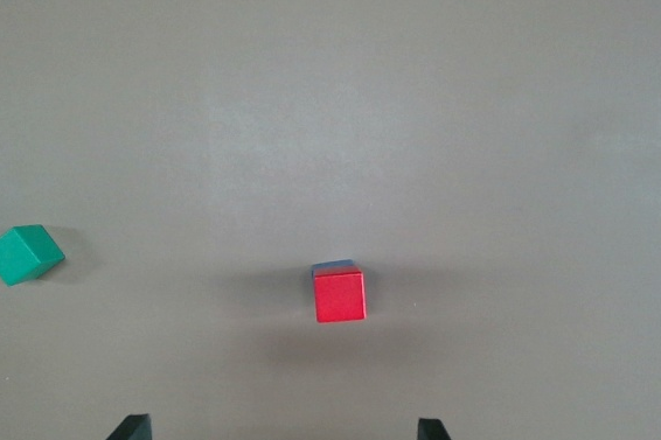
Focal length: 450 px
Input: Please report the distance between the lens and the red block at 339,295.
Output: approximately 45.3 centimeters
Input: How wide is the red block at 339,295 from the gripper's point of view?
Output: approximately 5.0 centimeters
